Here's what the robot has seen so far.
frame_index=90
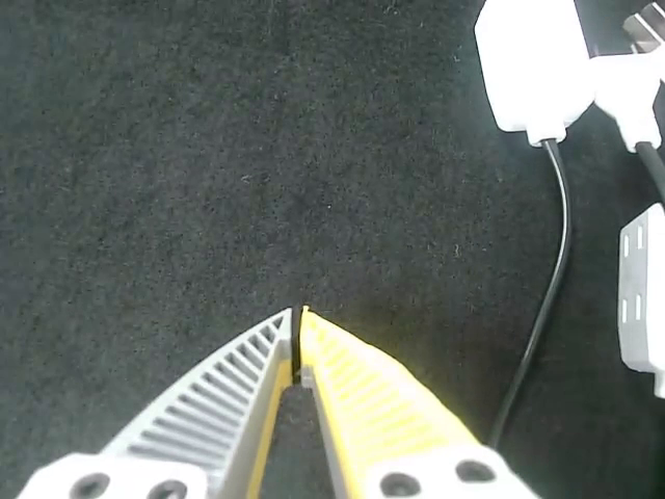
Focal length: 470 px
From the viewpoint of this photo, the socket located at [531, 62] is 6.4 inches away.
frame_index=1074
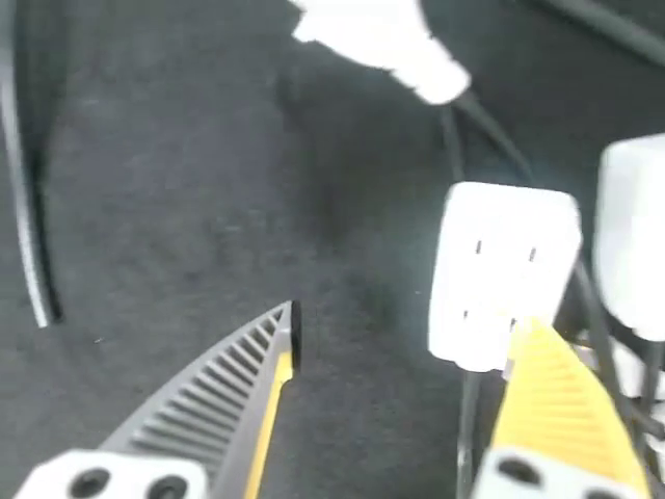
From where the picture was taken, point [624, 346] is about 5.8 inches away.
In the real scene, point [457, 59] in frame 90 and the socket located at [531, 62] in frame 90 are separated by 1.1 inches, point to point.
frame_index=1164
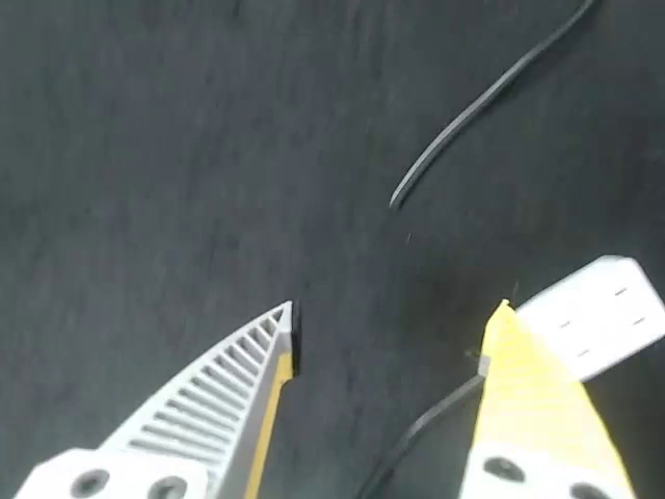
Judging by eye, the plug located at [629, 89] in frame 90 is 6.3 inches from the camera.
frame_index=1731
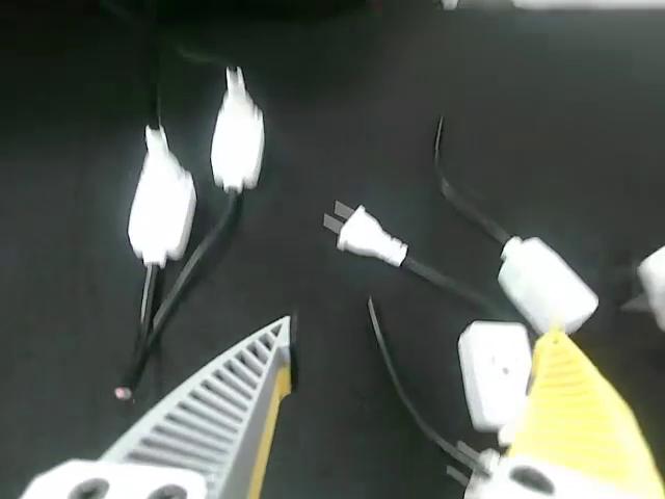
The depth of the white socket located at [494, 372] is 8.9 inches.
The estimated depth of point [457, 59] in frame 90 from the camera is 7.1 inches.
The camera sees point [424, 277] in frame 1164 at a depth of 7.6 inches.
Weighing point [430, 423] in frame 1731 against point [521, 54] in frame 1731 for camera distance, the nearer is point [430, 423] in frame 1731.
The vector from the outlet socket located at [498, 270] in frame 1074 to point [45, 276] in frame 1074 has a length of 5.1 inches.
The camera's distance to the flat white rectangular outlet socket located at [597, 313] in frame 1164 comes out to 6.6 inches.
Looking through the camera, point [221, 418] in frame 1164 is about 3.5 inches away.
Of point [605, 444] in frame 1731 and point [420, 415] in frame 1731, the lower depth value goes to point [605, 444] in frame 1731.
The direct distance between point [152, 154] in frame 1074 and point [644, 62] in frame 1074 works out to 5.1 inches.
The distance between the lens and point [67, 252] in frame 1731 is 10.4 inches.
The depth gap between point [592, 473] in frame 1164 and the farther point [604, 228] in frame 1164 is 4.6 inches.
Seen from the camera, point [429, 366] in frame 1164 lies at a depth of 7.5 inches.
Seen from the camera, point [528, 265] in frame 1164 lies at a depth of 7.5 inches.
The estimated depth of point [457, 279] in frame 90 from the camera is 6.4 inches.
